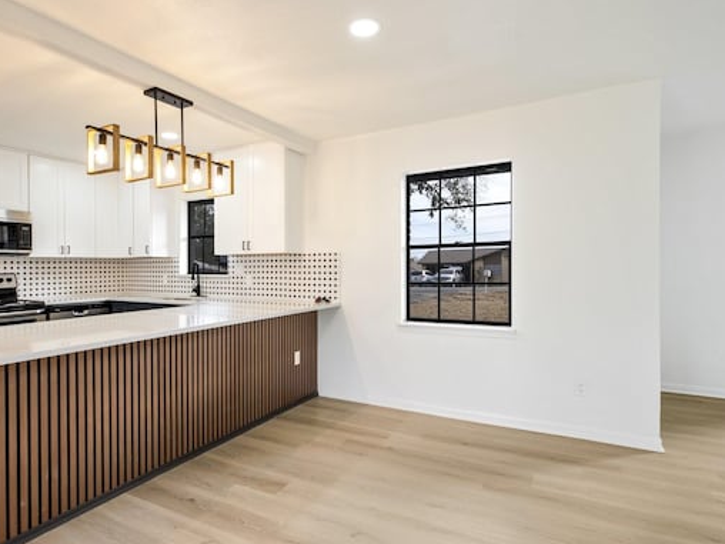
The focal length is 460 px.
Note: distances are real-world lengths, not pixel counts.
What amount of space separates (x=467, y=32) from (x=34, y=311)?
14.7ft

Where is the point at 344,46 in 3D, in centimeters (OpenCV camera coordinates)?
(-10, -123, 254)

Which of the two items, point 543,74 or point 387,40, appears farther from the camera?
point 543,74

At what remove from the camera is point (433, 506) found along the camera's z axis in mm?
2431

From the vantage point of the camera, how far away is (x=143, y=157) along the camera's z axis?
8.97 feet

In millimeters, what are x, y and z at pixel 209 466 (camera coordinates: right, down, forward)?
(-960, 1210, 2816)

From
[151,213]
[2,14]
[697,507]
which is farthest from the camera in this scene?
[151,213]

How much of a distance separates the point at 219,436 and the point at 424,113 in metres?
2.86

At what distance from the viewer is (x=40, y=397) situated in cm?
206

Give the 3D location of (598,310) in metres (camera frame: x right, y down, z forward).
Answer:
(1.65, 0.27, 3.35)

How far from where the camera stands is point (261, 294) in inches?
185

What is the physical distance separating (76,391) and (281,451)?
1.37 meters

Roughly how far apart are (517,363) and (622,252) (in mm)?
1077

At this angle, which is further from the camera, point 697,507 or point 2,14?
point 697,507

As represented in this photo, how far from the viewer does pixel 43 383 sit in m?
2.07

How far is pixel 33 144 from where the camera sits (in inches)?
167

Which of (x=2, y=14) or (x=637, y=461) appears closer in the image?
(x=2, y=14)

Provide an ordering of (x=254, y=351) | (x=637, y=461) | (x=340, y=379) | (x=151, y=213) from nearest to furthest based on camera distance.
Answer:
1. (x=637, y=461)
2. (x=254, y=351)
3. (x=340, y=379)
4. (x=151, y=213)

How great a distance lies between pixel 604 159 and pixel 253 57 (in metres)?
2.43

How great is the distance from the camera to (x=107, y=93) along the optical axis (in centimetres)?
302

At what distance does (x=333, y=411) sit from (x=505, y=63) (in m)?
2.90

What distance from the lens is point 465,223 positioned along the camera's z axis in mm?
3883

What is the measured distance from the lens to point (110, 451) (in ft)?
7.85
